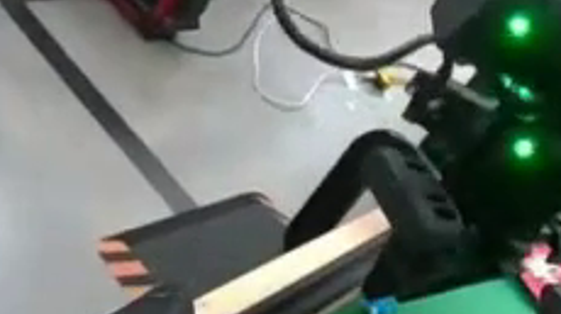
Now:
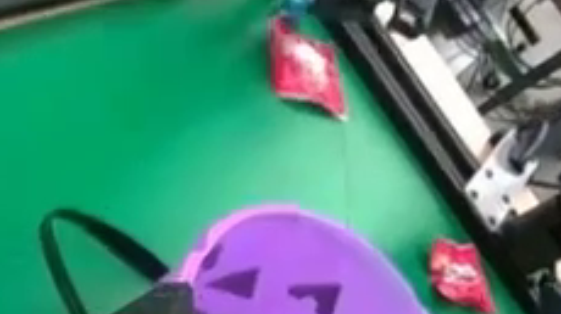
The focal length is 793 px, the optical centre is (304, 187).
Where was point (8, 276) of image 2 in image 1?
out of view
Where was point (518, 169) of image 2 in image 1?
out of view
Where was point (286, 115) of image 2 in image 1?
out of view
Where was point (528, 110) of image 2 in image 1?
out of view
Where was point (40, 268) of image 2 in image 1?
out of view
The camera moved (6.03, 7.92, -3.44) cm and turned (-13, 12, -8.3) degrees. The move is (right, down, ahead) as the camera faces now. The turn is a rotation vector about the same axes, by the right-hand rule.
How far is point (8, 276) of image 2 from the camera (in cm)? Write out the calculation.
In image 1: out of view, so can't triangulate
Estimated depth ≈ 40.4 cm
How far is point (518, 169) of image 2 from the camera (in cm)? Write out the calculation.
In image 1: out of view, so can't triangulate
Estimated depth ≈ 85.3 cm
